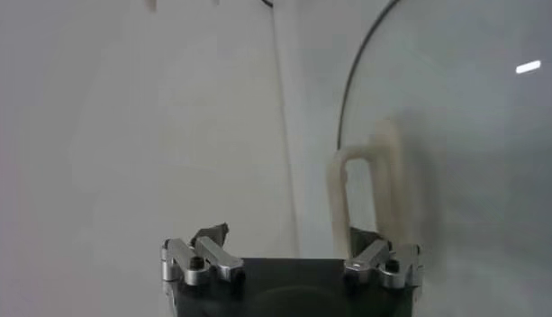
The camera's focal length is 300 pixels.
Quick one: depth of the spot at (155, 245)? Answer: 543 millimeters.
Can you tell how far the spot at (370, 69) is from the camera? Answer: 262 millimeters.
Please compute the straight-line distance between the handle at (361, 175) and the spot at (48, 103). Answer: 543 millimeters.
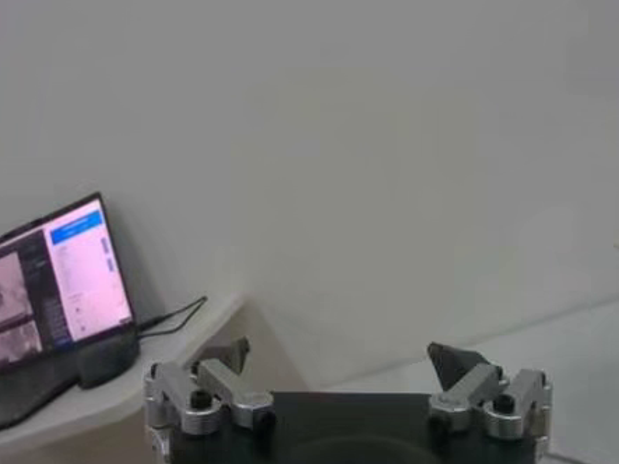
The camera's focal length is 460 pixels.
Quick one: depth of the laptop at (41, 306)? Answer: 802 millimeters.
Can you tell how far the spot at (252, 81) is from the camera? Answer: 699 millimeters.
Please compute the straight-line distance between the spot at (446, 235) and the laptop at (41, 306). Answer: 692 millimeters.
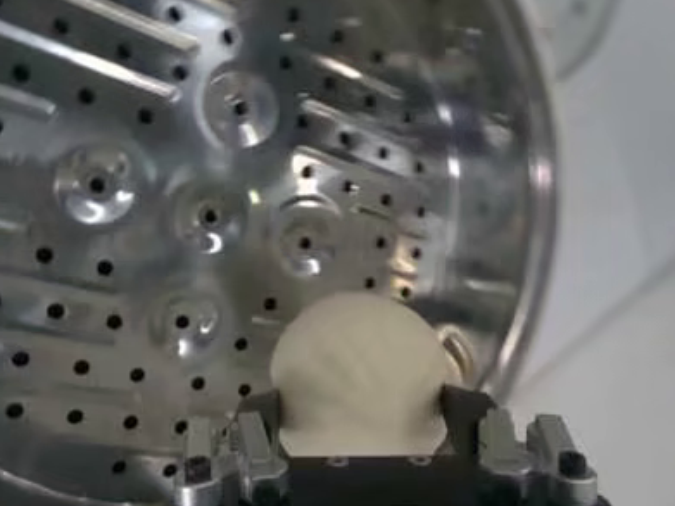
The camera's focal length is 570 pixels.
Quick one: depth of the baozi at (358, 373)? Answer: 227 millimeters.
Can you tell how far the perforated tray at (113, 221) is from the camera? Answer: 249 millimeters.
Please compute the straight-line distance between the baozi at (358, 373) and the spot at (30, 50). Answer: 183 millimeters.
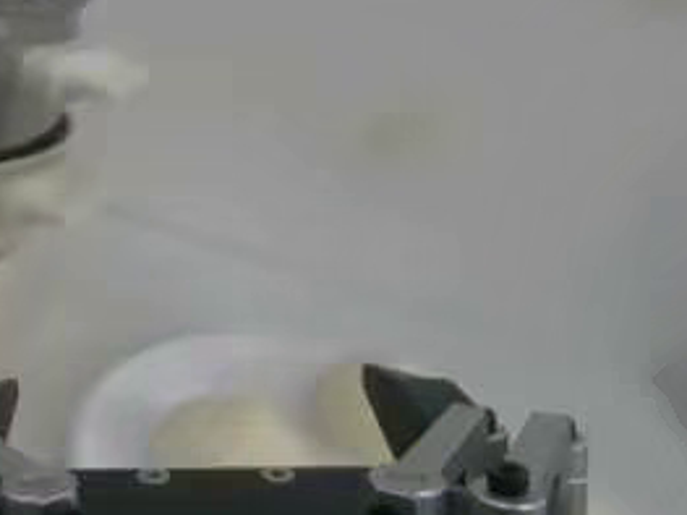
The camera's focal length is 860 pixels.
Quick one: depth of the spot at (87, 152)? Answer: 711 millimeters.
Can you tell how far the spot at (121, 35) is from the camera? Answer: 686 millimeters.
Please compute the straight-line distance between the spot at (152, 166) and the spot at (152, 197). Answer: 27 millimeters.
